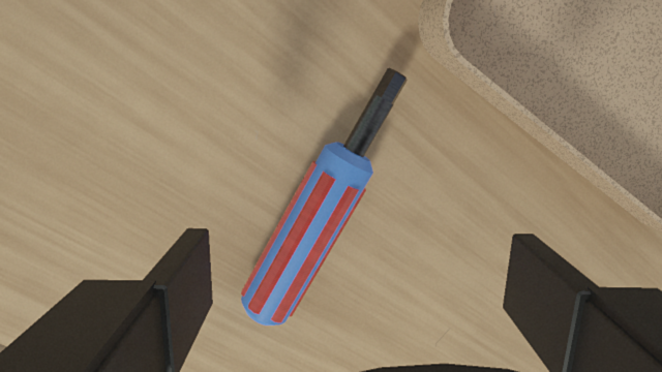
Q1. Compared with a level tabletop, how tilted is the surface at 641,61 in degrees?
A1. 0°

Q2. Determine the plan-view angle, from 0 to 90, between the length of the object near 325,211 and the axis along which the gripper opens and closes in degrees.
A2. 62°

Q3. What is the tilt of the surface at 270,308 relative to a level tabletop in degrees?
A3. 7°

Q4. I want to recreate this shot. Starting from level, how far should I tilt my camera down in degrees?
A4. 68°

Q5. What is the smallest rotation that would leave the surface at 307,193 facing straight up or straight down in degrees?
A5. 68°

